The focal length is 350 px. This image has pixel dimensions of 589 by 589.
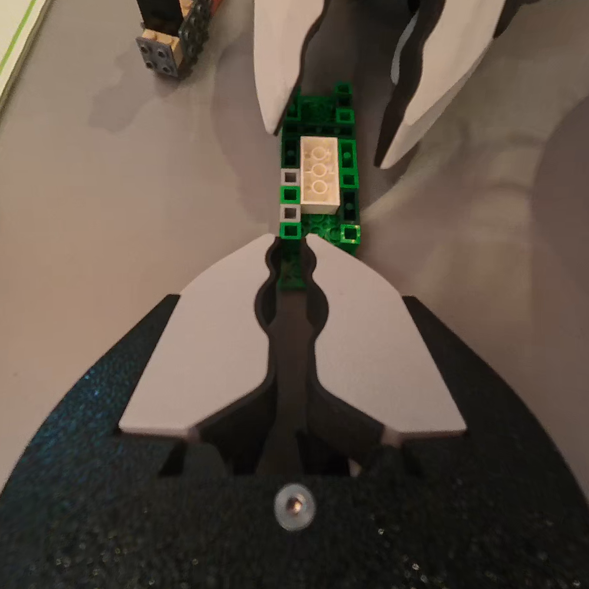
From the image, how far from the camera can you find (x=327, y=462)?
0.136m

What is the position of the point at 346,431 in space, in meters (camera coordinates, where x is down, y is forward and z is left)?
(0.027, 0.073, -0.010)

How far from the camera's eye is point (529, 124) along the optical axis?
0.179 metres

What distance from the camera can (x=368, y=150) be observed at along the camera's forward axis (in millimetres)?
167

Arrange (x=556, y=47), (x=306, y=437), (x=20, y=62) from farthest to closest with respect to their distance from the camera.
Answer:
(x=556, y=47) → (x=20, y=62) → (x=306, y=437)

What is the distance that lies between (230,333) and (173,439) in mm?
26

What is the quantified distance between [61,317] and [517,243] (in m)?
0.200

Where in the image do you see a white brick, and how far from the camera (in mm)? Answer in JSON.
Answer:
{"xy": [318, 173], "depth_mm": 145}

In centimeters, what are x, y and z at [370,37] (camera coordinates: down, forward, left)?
(-14.4, 18.2, -4.2)

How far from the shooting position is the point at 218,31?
0.174 m

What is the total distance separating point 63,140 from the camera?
153 millimetres

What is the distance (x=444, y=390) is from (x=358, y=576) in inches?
1.49

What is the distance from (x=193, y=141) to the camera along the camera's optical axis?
0.159 m

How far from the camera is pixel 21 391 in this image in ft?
0.427

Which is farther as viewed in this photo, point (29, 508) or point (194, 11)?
point (194, 11)

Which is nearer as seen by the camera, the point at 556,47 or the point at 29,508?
the point at 29,508

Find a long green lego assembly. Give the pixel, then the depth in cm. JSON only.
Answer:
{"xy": [348, 162], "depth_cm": 14.9}

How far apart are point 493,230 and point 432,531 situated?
15.0 cm

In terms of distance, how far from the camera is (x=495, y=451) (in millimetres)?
63
